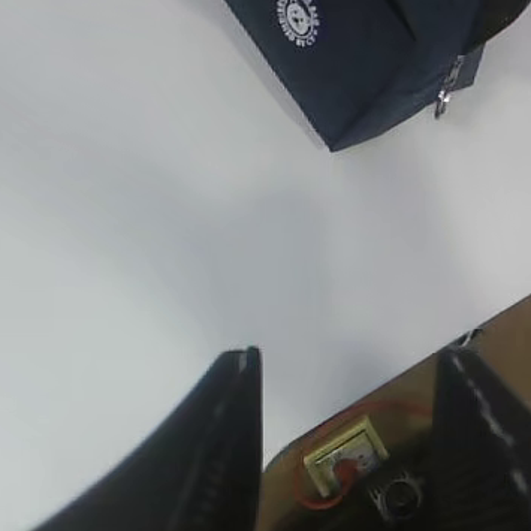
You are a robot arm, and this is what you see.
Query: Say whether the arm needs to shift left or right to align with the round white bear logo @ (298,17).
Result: left
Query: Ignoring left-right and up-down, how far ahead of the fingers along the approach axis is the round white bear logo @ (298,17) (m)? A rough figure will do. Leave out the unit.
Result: 0.34
